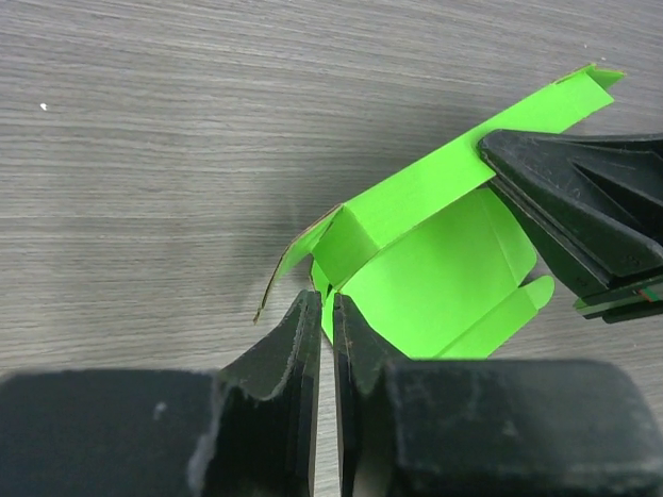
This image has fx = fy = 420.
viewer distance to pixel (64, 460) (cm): 3.0
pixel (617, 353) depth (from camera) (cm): 33.1
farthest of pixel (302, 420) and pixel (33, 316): pixel (33, 316)
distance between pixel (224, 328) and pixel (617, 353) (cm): 31.0
